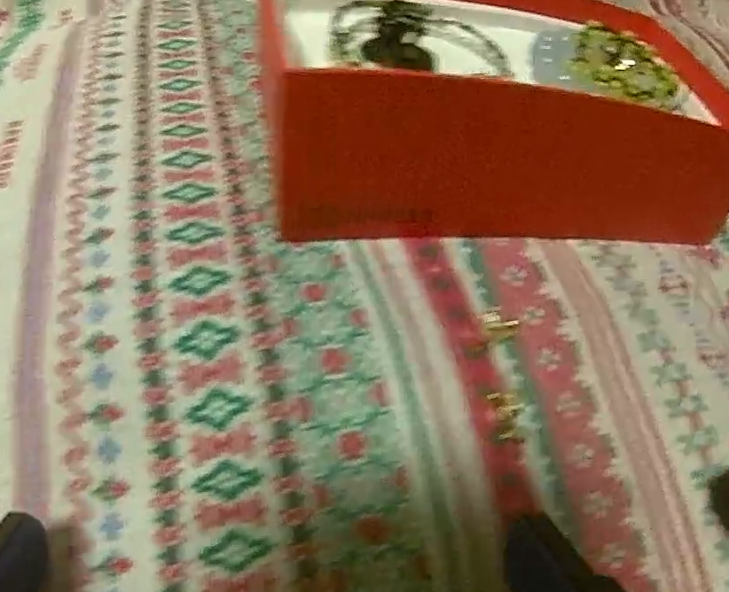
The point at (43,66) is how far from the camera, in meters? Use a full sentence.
Looking through the camera, the point at (43,66) is about 0.200m away.
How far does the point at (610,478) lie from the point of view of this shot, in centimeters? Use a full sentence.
The point at (610,478) has a depth from the camera of 13.1cm.
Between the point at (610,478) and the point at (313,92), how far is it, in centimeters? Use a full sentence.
The 3D distance between the point at (313,92) and the point at (610,478) comes to 12.2cm.
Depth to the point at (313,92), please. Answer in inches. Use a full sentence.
In this image, the depth of the point at (313,92) is roughly 4.7in.
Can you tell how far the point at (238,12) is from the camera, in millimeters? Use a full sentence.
The point at (238,12) appears at a camera distance of 243mm.
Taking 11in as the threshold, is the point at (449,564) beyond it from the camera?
no
